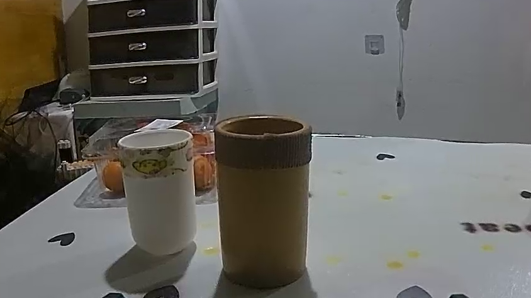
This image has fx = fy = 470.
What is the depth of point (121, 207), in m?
0.514
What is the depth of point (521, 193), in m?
0.539
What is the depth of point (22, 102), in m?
1.198
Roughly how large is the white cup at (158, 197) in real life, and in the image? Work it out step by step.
Actual size ≈ 11.2 cm
Endpoints: (154, 130), (162, 256)
Apparent size = √((162 - 154)² + (256 - 130)²) = 126 px
